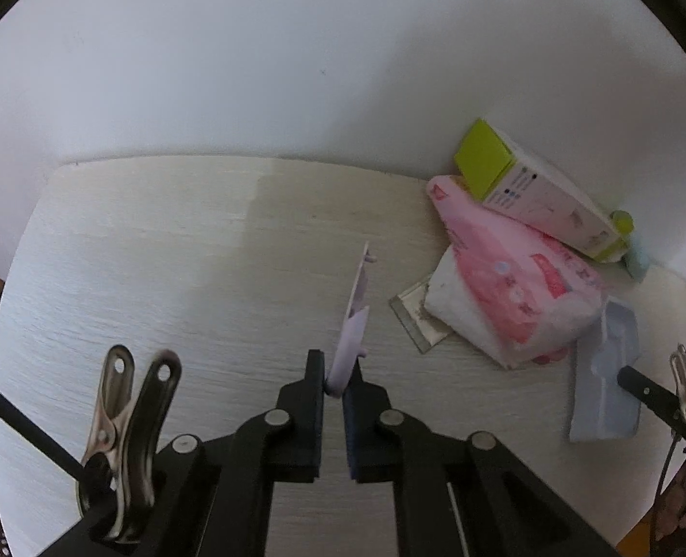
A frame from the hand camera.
What distance separates the surface at <399, 437> from the camera? Reply in plain English.

The camera is separated from the surface at <399, 437> by 2.8 inches.

What distance separates the surface at <363, 471> from the camera? Reply in plain English.

The camera is separated from the surface at <363, 471> by 2.6 inches.

What distance separates the surface at <139, 464> from the camera? Reply in plain English.

The camera is separated from the surface at <139, 464> by 1.9 inches.

What distance separates the surface at <286, 472> from the camera? Reply in plain English.

The camera is separated from the surface at <286, 472> by 2.6 inches.

What distance separates the surface at <426, 38> from the camera? Reply in plain English.

The camera is separated from the surface at <426, 38> by 8.2 inches.

What distance separates the surface at <357, 468> from the camera? Reply in plain English.

The camera is separated from the surface at <357, 468> by 2.7 inches.

